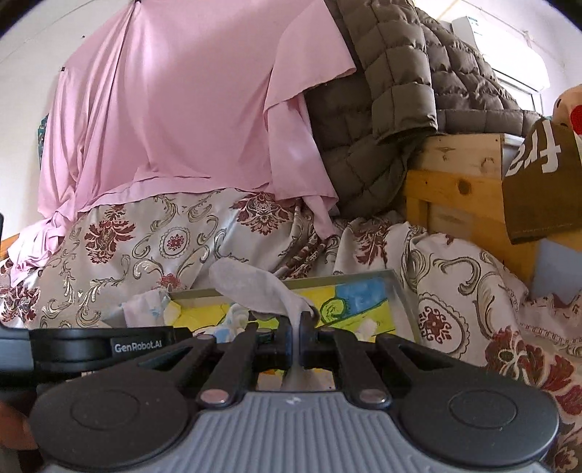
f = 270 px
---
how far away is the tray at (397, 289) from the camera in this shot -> Around 0.311 m.
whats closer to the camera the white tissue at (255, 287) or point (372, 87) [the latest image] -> That's the white tissue at (255, 287).
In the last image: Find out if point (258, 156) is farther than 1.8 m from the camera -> no
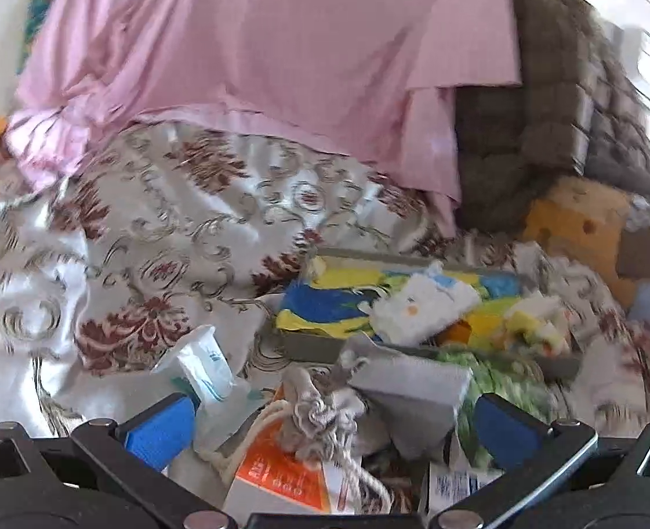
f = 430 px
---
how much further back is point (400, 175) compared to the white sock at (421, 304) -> The gap is 0.423 m.
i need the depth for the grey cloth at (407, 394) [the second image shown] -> It's roughly 0.295 m from the lens.
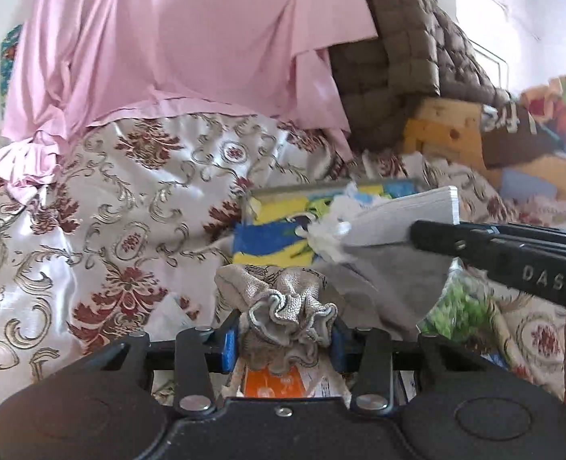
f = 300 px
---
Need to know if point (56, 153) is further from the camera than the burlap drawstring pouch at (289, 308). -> yes
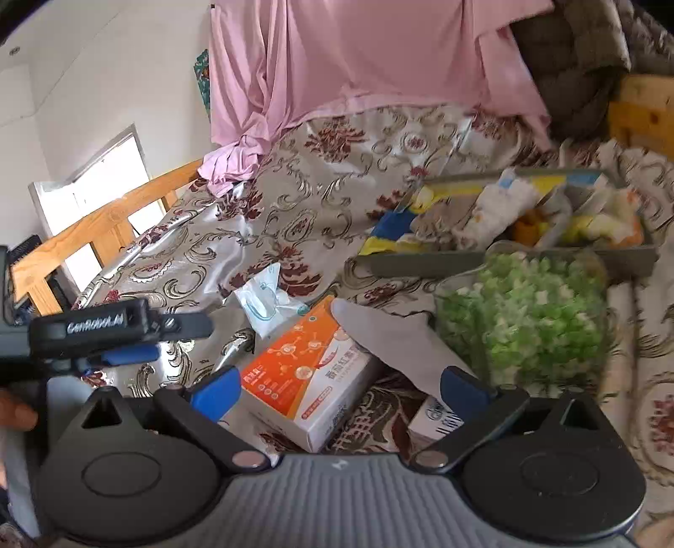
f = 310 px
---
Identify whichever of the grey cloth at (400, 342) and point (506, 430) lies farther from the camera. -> The grey cloth at (400, 342) is further.
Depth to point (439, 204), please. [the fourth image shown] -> It's 0.356 m away.
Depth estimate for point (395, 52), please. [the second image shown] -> About 1.091 m from the camera.
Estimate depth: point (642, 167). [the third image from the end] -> Estimated at 0.807 m.
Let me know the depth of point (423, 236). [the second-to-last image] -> 0.161 m from the camera.
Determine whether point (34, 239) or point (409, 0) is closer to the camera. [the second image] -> Point (34, 239), it seems.
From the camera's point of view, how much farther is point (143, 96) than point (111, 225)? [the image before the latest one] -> I'd say 0.314 m.
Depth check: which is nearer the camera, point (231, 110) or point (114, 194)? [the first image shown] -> That would be point (114, 194).
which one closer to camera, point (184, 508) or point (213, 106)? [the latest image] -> Point (184, 508) is closer.
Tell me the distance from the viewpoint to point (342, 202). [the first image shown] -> It's roughly 0.590 m from the lens.
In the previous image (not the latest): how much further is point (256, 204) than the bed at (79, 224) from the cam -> Estimated 0.124 m.
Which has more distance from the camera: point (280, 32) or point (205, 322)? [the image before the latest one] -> Point (280, 32) is more distant.
